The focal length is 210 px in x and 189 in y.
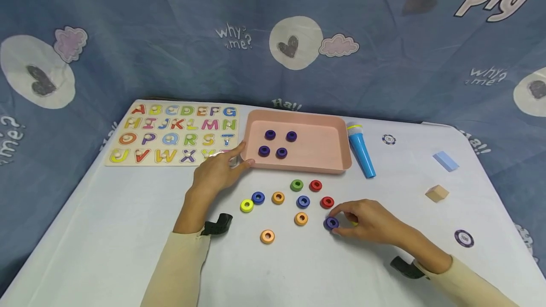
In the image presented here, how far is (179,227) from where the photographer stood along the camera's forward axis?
340 mm

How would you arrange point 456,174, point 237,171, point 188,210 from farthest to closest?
1. point 456,174
2. point 237,171
3. point 188,210

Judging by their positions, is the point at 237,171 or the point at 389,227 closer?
the point at 389,227

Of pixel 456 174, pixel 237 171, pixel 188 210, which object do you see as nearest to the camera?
pixel 188 210

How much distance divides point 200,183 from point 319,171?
287 millimetres

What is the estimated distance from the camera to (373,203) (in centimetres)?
38.3

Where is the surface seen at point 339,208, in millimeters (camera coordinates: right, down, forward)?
(121, 125, 419)

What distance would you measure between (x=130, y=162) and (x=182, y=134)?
135mm

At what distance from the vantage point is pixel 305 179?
0.503 metres

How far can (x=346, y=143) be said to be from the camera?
573 millimetres

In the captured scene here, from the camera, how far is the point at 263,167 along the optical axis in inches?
20.30

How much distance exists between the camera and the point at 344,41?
479 millimetres

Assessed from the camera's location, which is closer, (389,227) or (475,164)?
(389,227)

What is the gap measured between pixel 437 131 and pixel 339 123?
308mm

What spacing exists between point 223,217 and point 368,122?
51.7 cm

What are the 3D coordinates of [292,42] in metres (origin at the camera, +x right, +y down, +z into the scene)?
(0.029, -0.278, 0.467)

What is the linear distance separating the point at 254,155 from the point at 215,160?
127 millimetres

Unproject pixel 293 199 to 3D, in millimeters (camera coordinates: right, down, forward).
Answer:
(30, 117, 475)

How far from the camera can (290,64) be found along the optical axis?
1.717 ft

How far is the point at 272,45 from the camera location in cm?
48.2

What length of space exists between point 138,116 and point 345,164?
1.868ft

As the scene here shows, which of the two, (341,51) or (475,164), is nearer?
(341,51)

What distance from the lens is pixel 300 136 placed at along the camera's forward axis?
22.56 inches
